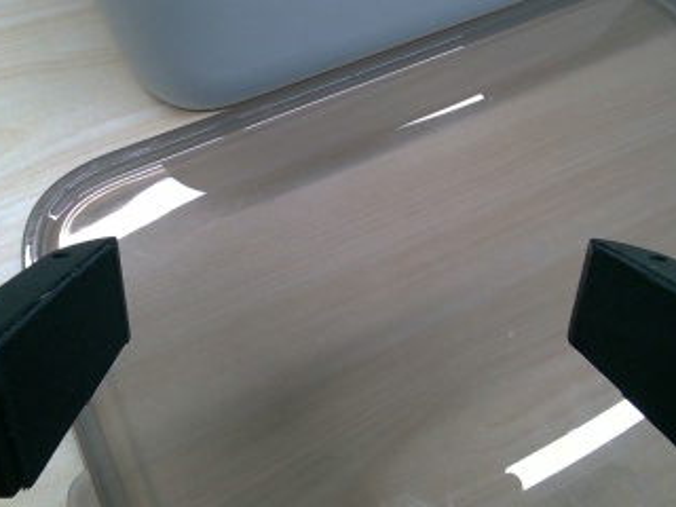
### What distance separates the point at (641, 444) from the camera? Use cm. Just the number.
15.8

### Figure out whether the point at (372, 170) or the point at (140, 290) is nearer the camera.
point at (140, 290)

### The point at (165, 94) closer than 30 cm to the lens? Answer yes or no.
Yes.

